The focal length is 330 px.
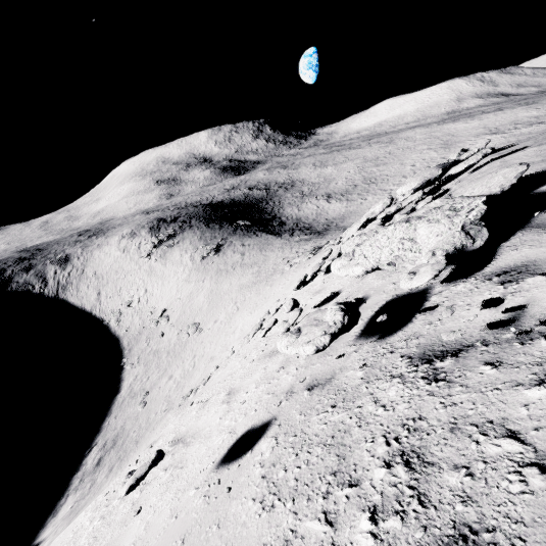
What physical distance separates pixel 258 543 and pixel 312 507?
426 millimetres

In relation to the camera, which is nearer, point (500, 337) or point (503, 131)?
point (500, 337)

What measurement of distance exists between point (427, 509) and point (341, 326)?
181 cm

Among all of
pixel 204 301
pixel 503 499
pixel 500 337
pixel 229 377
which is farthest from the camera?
pixel 204 301

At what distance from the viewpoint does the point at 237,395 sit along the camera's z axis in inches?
217

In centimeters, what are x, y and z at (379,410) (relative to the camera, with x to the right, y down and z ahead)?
(80, 104, 250)

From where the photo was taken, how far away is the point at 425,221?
4.02 metres

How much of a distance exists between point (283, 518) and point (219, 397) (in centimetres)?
420

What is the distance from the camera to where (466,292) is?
3193 millimetres

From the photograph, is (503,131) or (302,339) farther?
(503,131)

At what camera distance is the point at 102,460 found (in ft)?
92.0

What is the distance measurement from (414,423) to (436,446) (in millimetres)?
273

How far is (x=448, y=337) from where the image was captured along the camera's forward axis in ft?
7.19

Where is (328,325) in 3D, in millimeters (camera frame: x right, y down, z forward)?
(568, 536, 3406)

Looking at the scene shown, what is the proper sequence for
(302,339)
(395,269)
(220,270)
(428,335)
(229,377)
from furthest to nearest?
(220,270) > (229,377) > (395,269) > (302,339) > (428,335)

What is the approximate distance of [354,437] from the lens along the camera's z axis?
2.42 metres

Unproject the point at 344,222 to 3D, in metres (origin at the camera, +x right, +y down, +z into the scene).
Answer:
(11.80, -8.34, 53.99)

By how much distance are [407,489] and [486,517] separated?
43cm

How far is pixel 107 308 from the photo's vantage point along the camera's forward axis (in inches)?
2276

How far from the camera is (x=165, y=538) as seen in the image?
2.96 m

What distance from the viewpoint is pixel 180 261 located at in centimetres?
5908

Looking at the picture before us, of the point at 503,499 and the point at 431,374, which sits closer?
the point at 503,499

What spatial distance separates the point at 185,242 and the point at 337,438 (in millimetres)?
63021
